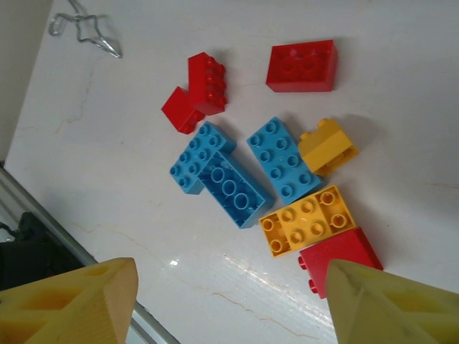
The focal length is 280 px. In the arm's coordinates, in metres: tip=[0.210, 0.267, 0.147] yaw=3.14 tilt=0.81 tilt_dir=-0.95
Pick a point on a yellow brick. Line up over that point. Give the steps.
Yellow brick: at (308, 221)
Going straight down, the gripper lands at: (315, 246)
Gap right in the picture ~ -0.007 m
Gap up in the picture ~ 0.016 m
Picture right, in the arm's axes = (cos(yaw), sin(yaw)) = (cos(3.14), sin(3.14)) = (-1.000, 0.002)
Picture up, in the arm's axes = (-sin(yaw), cos(yaw)) = (-0.002, -1.000)
Move = gap right * picture right + gap up * picture up = -0.007 * (-1.000, 0.002) + 0.016 * (-0.002, -1.000) = (0.007, -0.016) m
Goal = tip + move = (0.210, 0.267) + (0.007, -0.016) = (0.217, 0.251) m
Distance to move = sqrt(0.007**2 + (-0.016)**2) = 0.017 m
Lined up before moving (within 0.02 m)? 0.017 < 0.02, so yes
